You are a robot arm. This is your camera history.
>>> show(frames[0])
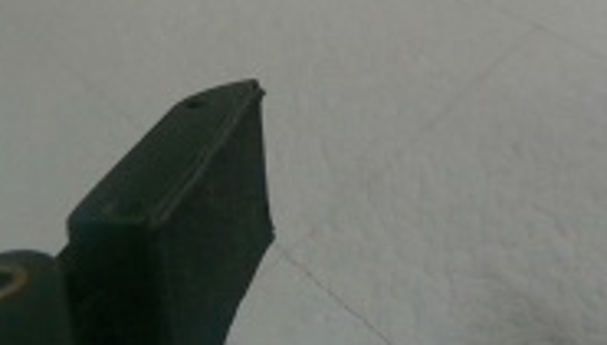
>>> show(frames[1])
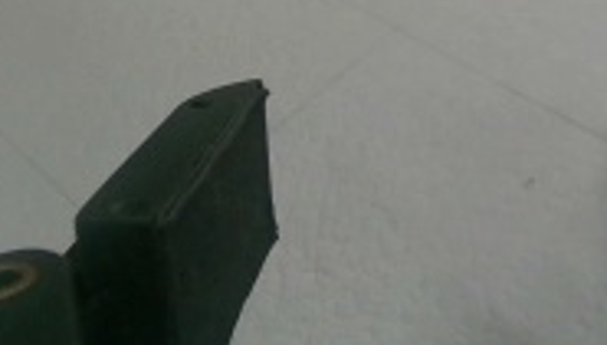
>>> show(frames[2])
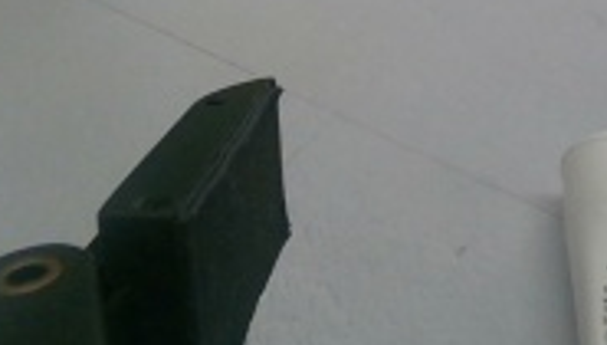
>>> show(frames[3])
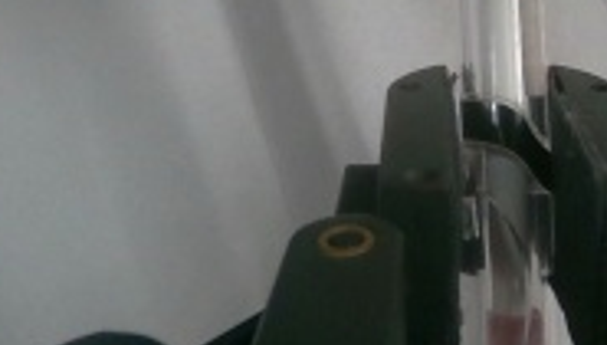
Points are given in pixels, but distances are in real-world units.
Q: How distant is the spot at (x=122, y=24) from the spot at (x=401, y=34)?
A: 2.2 inches
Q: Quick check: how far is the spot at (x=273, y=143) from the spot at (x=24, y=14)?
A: 2.0 inches
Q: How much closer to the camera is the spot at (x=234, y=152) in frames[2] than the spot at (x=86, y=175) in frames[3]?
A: 2.0 inches
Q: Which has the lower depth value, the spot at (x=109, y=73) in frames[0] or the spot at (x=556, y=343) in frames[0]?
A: the spot at (x=556, y=343) in frames[0]
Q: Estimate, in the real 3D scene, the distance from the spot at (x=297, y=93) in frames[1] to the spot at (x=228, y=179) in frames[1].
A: 4.2 inches
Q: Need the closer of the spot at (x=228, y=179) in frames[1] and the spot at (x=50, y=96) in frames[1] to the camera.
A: the spot at (x=228, y=179) in frames[1]
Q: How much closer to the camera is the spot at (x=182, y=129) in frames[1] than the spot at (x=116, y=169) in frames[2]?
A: 5.3 inches
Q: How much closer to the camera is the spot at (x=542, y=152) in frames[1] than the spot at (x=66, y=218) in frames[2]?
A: 1.9 inches
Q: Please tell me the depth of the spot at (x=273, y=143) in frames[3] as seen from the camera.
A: 5.6 inches
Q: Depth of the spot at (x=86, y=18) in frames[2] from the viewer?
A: 11.1 inches
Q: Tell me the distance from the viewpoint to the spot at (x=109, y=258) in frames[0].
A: 2.8 inches
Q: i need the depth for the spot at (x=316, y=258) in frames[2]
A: 7.4 inches
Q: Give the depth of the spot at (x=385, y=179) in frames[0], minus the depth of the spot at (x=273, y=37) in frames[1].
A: -1.5 inches
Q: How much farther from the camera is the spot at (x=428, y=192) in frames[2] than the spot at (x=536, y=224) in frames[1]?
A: 1.6 inches
